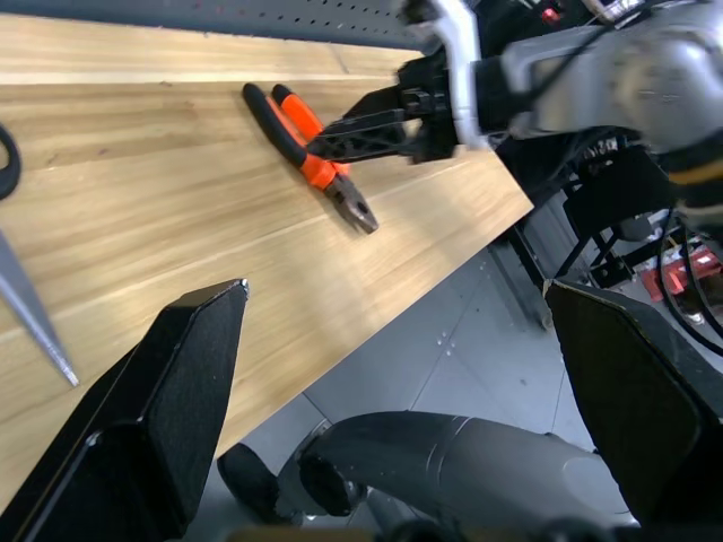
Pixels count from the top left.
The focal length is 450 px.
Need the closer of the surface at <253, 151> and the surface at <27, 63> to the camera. the surface at <27, 63>
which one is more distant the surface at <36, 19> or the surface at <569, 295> the surface at <36, 19>
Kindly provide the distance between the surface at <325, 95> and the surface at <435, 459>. roughly 14.5 in
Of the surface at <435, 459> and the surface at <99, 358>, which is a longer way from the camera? the surface at <435, 459>
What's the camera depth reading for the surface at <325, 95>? roughly 17.8 in
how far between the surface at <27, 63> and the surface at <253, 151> roughly 5.9 in
